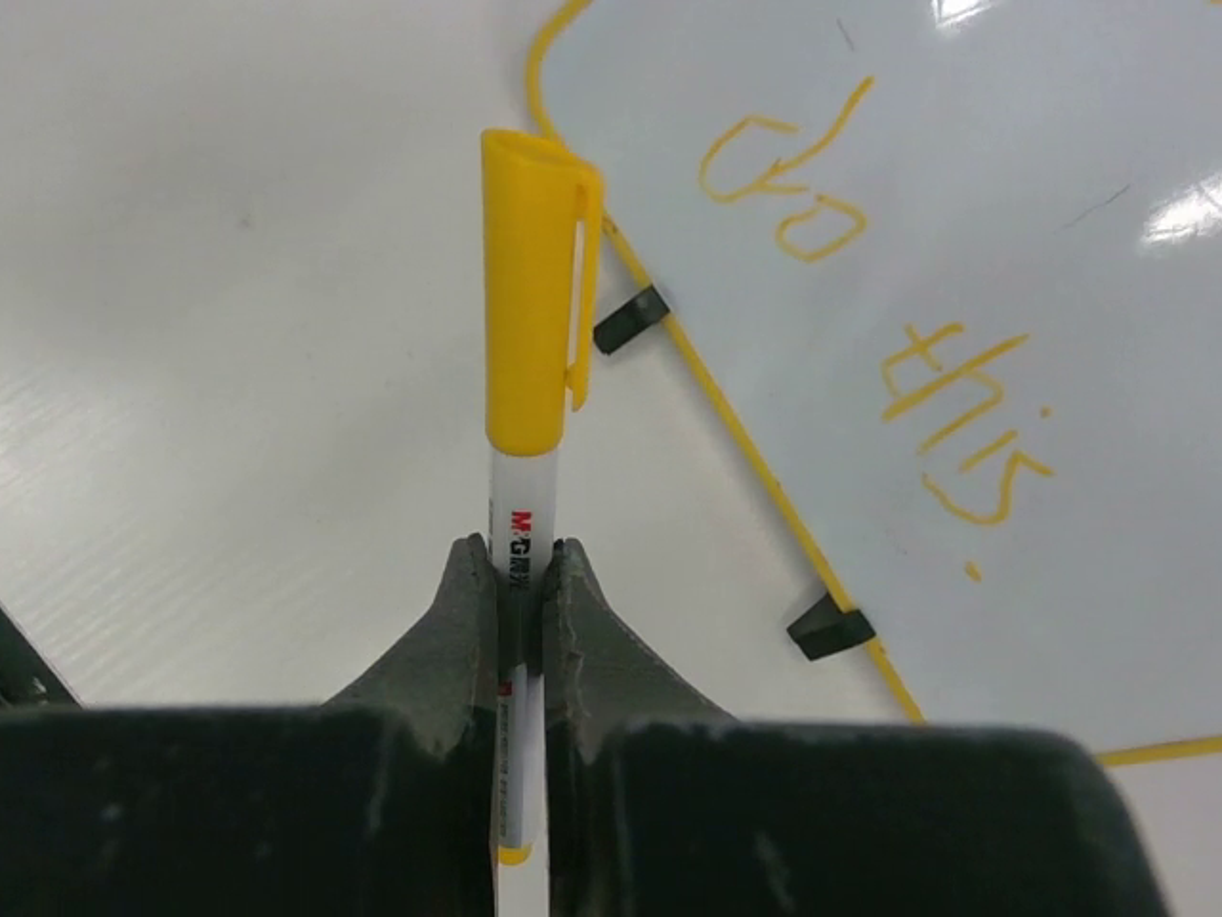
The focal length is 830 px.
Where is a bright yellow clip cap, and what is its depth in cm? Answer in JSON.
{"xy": [541, 182], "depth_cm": 9.1}
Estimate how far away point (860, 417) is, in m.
0.304
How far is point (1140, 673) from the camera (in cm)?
29.0
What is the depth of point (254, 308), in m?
0.303
